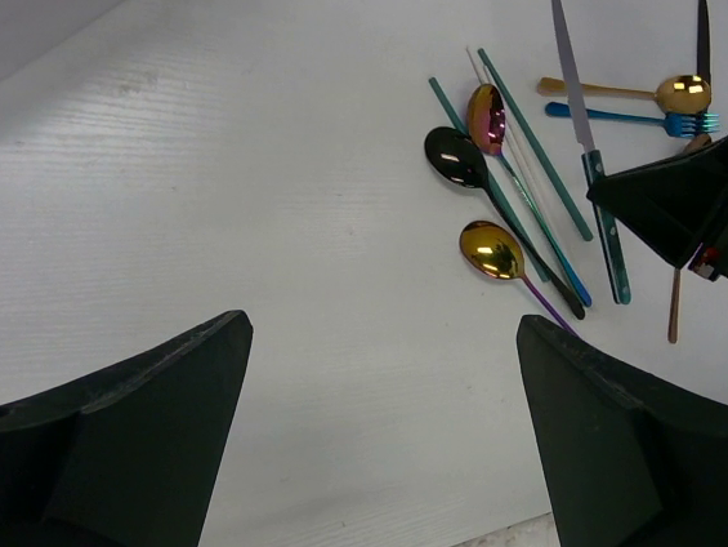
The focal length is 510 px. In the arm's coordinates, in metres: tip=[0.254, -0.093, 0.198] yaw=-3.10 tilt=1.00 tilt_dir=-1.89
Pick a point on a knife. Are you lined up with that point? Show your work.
Knife: at (592, 160)
Where the gripper would land if lowered straight down: (250, 298)
Gap right in the image ≈ 0.206 m
Gap up in the image ≈ 0.093 m
Image right, in the arm's axes = (cos(yaw), sin(yaw)) = (cos(-3.10), sin(-3.10)) = (-0.999, -0.042)
Image up, in the arm's axes = (-sin(yaw), cos(yaw)) = (0.042, -0.999)
Move = gap right × image right + gap up × image up = 0.206 × (-0.999, -0.042) + 0.093 × (0.042, -0.999) = (-0.202, -0.102) m
Goal = tip + move = (0.254, -0.093) + (-0.202, -0.102) = (0.052, -0.195) m
Length of the move = √((-0.202)² + (-0.102)²) = 0.226 m
Lined up (within 0.02 m)? 0.226 ≥ 0.02, so no
